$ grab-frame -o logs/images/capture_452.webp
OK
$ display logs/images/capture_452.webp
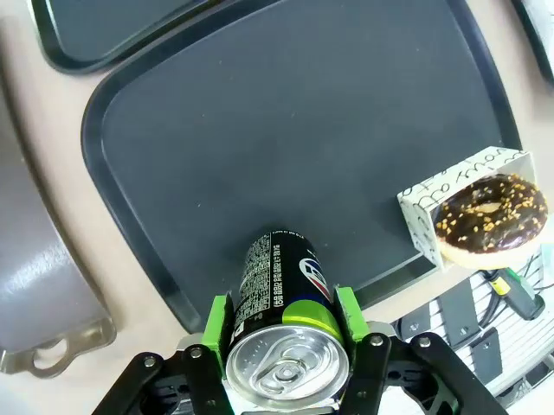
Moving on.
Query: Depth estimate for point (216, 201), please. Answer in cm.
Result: 23.7
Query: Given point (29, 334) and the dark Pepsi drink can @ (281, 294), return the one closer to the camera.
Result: dark Pepsi drink can @ (281, 294)
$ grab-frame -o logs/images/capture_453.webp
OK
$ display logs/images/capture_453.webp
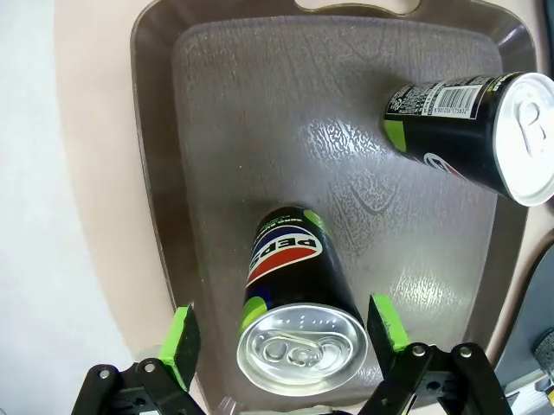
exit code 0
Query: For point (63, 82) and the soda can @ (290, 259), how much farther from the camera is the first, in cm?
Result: 4.1
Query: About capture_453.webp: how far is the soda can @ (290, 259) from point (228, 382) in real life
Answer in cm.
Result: 21.2
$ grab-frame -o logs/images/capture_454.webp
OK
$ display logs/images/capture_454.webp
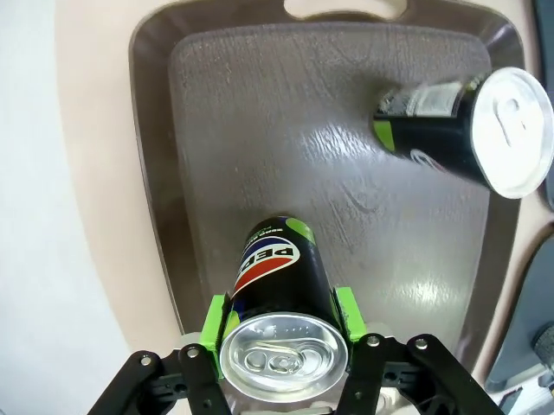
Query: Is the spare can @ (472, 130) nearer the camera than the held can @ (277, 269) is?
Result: yes
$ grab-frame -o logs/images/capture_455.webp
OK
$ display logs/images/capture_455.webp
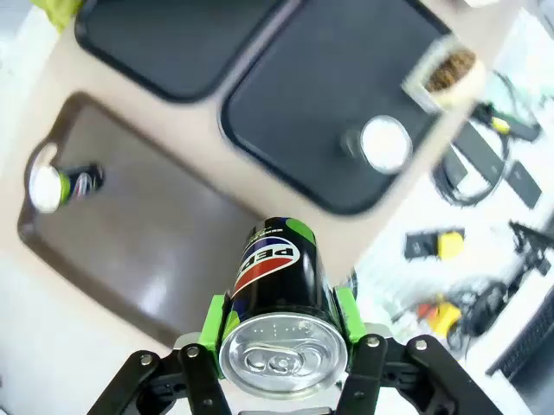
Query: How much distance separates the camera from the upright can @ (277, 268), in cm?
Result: 15.2
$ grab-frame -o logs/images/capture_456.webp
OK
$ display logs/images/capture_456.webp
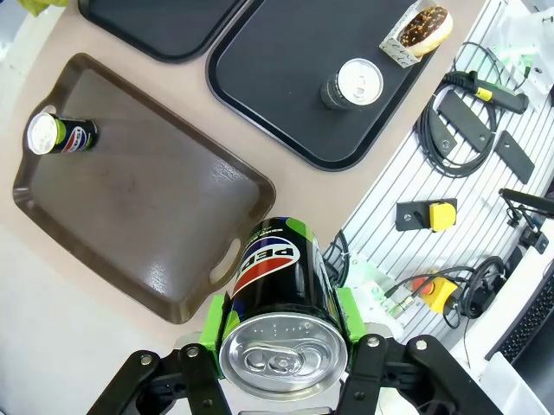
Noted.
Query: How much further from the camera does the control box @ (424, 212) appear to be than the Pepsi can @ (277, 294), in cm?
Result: 49.2
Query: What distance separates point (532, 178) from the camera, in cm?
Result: 63.7
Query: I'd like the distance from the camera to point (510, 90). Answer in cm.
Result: 54.5
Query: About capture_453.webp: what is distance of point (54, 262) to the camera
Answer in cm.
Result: 23.6
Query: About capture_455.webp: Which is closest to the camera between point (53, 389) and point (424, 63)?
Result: point (424, 63)
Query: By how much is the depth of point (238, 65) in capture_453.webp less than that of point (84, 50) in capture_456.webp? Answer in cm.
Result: 19.4
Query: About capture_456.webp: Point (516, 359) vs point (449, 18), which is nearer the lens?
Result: point (449, 18)
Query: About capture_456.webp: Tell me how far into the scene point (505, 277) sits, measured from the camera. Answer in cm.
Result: 67.2
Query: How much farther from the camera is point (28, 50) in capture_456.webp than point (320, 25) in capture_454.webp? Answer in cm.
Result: 18.2
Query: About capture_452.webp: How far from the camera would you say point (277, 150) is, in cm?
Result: 22.9
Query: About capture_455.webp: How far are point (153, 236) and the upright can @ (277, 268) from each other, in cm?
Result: 33.8
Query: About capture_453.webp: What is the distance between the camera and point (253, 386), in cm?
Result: 28.5
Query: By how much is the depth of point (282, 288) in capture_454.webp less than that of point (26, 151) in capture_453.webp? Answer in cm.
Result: 5.8
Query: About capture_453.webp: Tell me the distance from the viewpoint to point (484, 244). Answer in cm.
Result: 23.3
